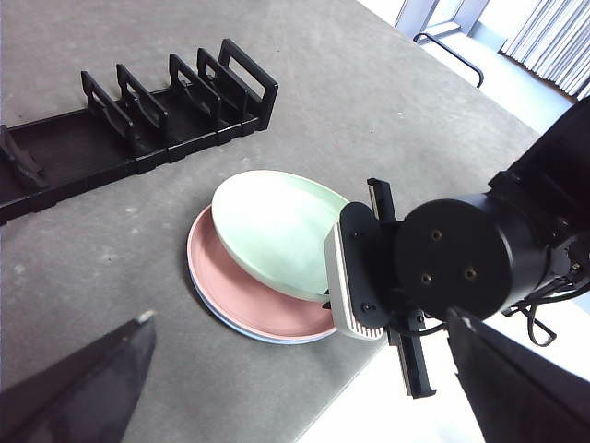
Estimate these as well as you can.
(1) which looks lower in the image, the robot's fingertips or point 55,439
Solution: Point 55,439.
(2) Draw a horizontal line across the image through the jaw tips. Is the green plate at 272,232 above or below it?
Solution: Above.
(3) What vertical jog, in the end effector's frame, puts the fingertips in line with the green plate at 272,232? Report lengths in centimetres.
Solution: Down 9.9 cm.
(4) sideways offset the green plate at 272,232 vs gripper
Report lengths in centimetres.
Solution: Left 3.3 cm.
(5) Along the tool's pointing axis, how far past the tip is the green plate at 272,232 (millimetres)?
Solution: 318 mm.
